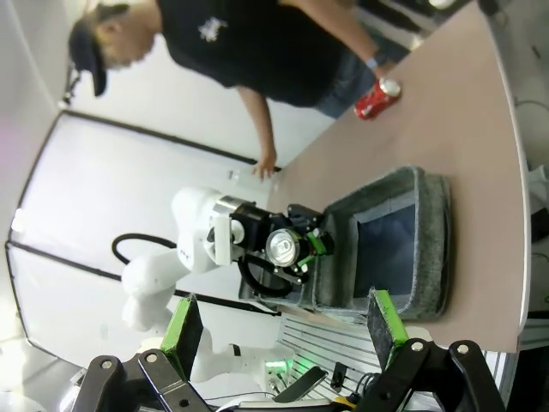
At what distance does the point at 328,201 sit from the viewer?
84.9cm

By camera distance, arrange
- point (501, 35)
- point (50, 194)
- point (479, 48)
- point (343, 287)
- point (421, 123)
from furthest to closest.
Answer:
point (50, 194) → point (501, 35) → point (343, 287) → point (421, 123) → point (479, 48)

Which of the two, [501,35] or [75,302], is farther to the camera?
[75,302]

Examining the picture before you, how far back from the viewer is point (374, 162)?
672 millimetres

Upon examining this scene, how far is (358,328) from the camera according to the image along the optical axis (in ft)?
2.51

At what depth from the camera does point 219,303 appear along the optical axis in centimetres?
160.8

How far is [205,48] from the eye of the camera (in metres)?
0.79

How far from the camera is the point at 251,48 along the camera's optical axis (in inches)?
31.29

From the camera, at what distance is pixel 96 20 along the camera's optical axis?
2.116ft

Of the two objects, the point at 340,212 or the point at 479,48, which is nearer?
the point at 479,48

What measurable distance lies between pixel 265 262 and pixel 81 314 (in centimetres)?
156.4

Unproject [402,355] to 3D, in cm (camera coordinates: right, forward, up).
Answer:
(4.3, 9.1, -4.8)

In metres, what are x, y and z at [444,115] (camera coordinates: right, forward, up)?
(0.300, 0.476, 0.171)

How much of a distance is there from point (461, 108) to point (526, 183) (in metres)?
0.19

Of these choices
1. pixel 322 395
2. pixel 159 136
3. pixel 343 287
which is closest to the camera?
pixel 343 287

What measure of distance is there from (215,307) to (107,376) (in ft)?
5.34

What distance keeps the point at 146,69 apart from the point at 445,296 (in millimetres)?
1668

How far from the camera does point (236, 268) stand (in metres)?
1.69

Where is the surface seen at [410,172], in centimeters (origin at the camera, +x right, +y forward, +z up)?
(21.1, 45.3, 6.3)

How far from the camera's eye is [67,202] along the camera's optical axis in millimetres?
1497

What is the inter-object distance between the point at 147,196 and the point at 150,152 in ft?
0.92

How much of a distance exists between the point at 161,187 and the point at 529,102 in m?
1.94

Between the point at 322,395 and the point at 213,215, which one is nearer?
the point at 213,215
